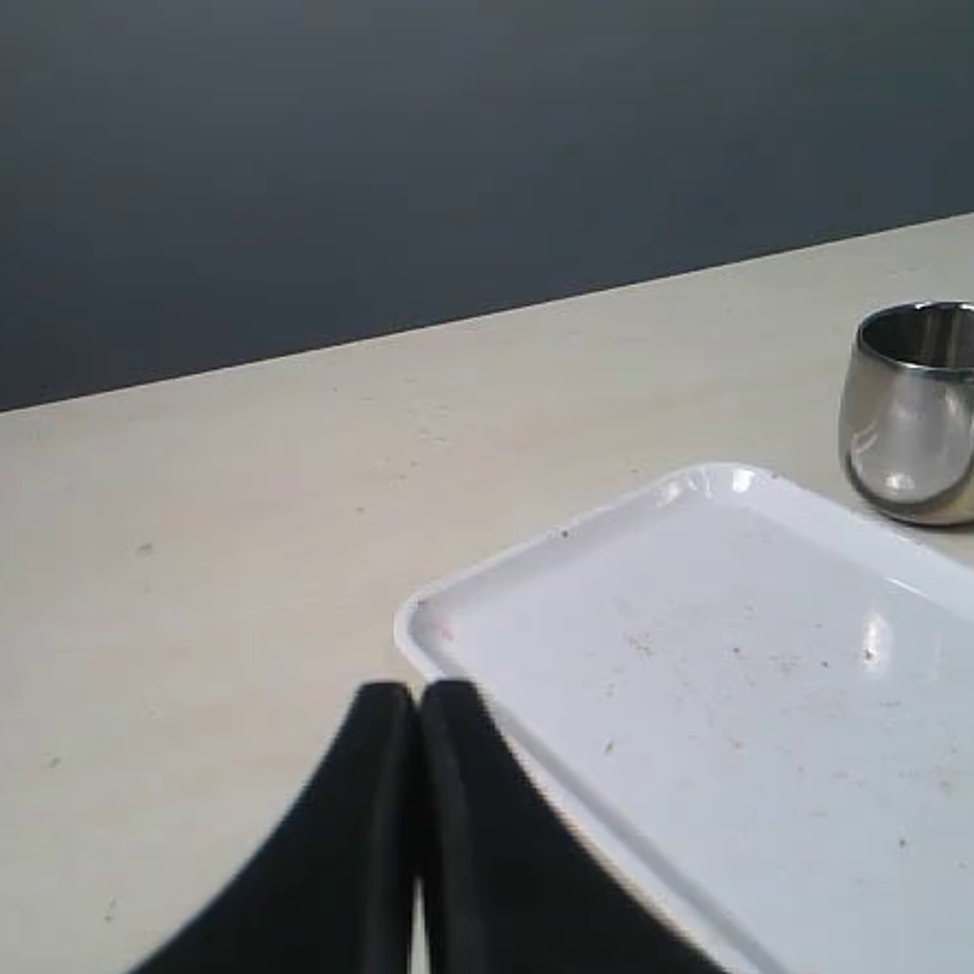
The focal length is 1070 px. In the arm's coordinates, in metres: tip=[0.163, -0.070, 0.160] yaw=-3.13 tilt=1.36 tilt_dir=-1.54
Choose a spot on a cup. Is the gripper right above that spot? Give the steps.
Cup: pixel (944, 410)
Going straight down, the gripper lands: below the image
Offset right in the image ≈ 0.206 m
Offset up in the image ≈ 0.303 m
Image right, in the arm's axes = (cos(yaw), sin(yaw)) = (cos(-3.13), sin(-3.13)) = (-1.000, -0.012)
Image up, in the arm's axes = (-sin(yaw), cos(yaw)) = (0.012, -1.000)
Move = offset right × image right + offset up × image up = 0.206 × (-1.000, -0.012) + 0.303 × (0.012, -1.000) = (-0.202, -0.305) m
New position = tip + move = (0.163, -0.070) + (-0.202, -0.305) = (-0.039, -0.375) m
Length of the move = √((-0.202)² + (-0.305)²) = 0.366 m
Lined up (within 0.02 m)? 0.366 ≥ 0.02, so no
